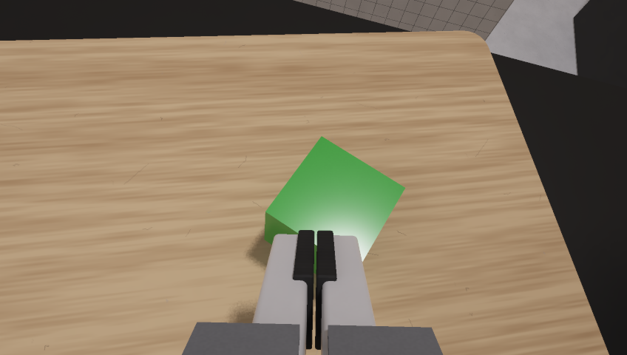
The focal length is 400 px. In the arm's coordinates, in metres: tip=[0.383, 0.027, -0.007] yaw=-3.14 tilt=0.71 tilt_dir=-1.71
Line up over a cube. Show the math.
Cube: pixel (333, 198)
Where the gripper would land, going straight down: (297, 291)
Error right in the picture ≈ 0.011 m
Error up in the picture ≈ 0.036 m
Picture right, in the arm's axes = (cos(yaw), sin(yaw)) = (cos(-3.14), sin(-3.14)) = (-1.000, -0.002)
Picture up, in the arm's axes = (-sin(yaw), cos(yaw)) = (0.002, -1.000)
Move = error right × picture right + error up × picture up = 0.011 × (-1.000, -0.002) + 0.036 × (0.002, -1.000) = (-0.011, -0.036) m
Goal = tip + move = (0.383, 0.027) + (-0.011, -0.036) = (0.372, -0.009) m
Distance to move = √((-0.011)² + (-0.036)²) = 0.038 m
Lined up to begin with (within 0.02 m)? 0.038 ≥ 0.02, so no
